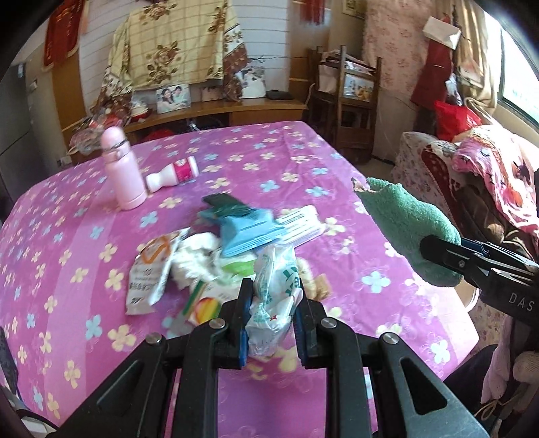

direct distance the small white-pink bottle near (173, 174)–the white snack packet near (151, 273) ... 9.2 inches
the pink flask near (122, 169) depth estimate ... 11.5 inches
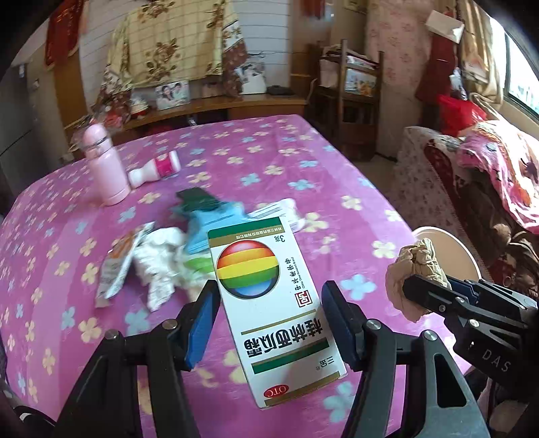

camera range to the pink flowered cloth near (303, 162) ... 17.0 inches
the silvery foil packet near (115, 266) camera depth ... 8.0 inches
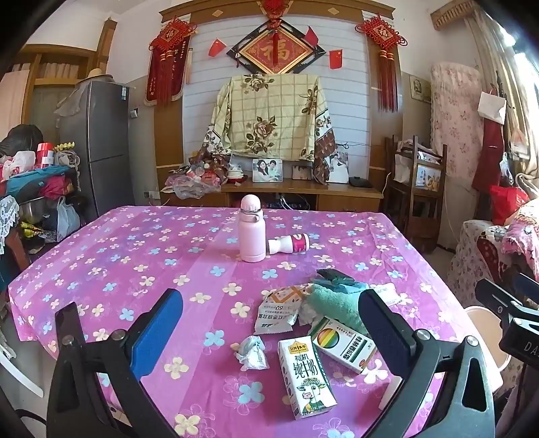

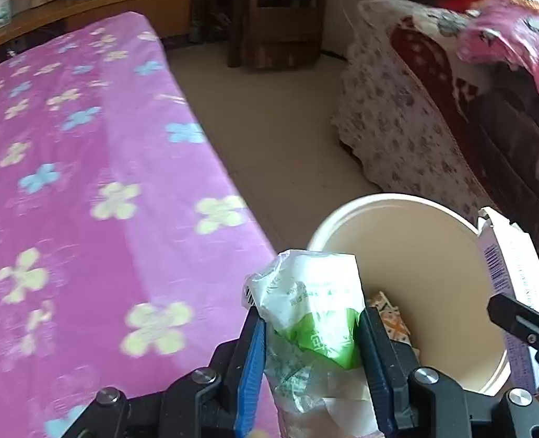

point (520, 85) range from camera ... 14.4 inches
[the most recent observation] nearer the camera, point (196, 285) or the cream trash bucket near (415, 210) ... Point (196, 285)
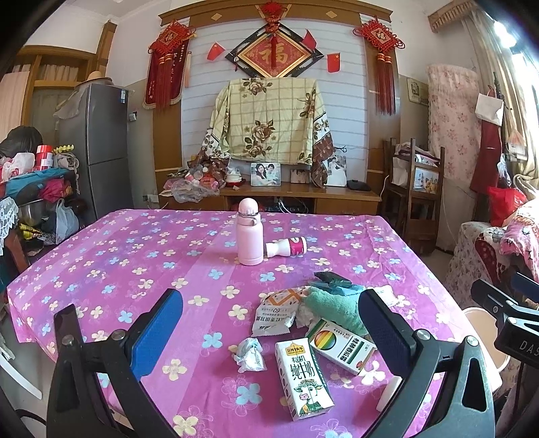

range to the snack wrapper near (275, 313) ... 13.5 inches
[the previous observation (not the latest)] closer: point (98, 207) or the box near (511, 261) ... The box near (511, 261)
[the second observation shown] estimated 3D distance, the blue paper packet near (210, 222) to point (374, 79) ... 62.3 inches
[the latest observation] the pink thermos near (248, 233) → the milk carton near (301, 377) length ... 13.7 inches
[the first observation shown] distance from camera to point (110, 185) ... 16.7 inches
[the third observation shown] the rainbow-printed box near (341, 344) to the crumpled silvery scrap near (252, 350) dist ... 5.1 inches
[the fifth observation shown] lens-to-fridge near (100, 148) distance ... 46.2 inches
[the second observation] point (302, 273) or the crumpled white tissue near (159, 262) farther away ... The crumpled white tissue near (159, 262)
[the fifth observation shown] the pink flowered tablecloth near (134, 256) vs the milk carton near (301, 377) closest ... The milk carton
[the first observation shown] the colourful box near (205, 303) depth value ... 7.7 inches
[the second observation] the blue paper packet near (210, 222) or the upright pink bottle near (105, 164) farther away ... The upright pink bottle
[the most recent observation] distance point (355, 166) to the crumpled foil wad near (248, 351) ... 72.4 inches
